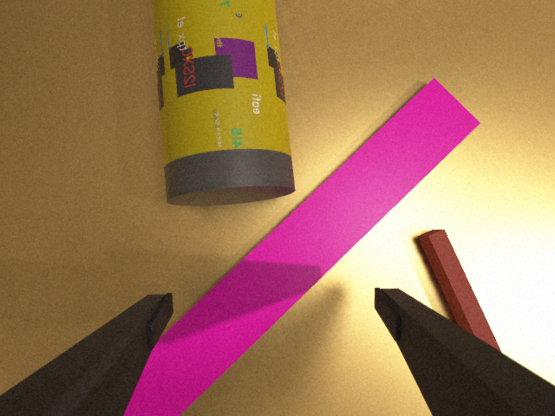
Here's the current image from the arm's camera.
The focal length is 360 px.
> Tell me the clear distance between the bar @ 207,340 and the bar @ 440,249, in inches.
0.8 inches
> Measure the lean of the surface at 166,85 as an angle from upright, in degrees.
43°
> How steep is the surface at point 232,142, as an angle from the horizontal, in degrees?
9°
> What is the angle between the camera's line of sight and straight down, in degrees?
5°
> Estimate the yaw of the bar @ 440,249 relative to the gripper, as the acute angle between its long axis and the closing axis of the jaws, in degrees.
68°
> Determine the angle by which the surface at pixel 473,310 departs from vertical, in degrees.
90°
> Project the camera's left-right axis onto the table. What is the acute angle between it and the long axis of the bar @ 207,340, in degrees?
44°
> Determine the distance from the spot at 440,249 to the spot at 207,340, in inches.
5.0 inches
